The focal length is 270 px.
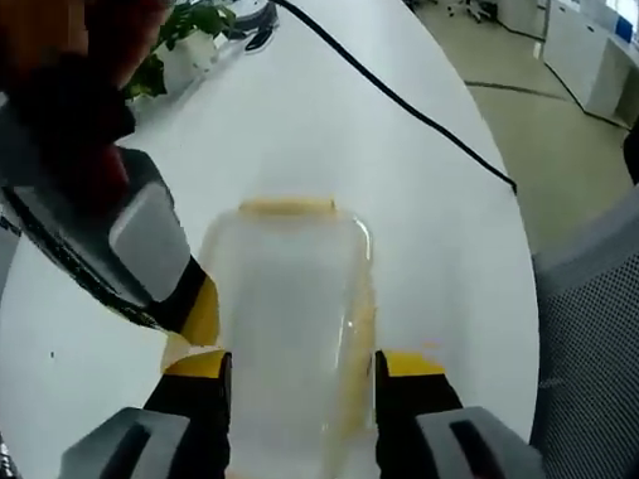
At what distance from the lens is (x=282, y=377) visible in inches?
7.16

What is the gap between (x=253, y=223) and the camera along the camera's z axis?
0.251m

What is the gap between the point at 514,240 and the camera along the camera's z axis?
18.9 centimetres

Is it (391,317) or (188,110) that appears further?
(188,110)

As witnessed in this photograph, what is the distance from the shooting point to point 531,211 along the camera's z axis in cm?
94.3

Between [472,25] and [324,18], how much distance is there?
276.7 centimetres

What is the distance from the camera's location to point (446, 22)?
1.917 m

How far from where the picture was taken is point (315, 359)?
184 millimetres

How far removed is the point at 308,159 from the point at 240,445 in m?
0.280

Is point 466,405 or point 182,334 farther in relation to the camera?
point 466,405

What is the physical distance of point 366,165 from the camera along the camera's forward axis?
0.836ft

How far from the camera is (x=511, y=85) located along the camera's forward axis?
131.4 centimetres

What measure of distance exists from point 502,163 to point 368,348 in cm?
22.7

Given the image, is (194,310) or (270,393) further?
(270,393)

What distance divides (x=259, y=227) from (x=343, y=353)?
0.137m

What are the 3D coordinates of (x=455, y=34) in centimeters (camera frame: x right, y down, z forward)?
(133.4, -195.0, 174.7)

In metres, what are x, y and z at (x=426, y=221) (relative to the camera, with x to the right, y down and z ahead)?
(0.092, -0.015, 0.215)

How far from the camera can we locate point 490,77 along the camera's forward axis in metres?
1.378

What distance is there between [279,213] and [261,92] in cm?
23.9

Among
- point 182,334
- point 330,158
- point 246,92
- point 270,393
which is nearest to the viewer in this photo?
point 182,334

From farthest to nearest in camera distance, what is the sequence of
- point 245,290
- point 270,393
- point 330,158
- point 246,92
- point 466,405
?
point 246,92 → point 330,158 → point 245,290 → point 270,393 → point 466,405

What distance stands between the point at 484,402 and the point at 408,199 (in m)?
0.184

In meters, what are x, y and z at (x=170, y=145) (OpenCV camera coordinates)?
(-0.238, -0.148, 0.361)
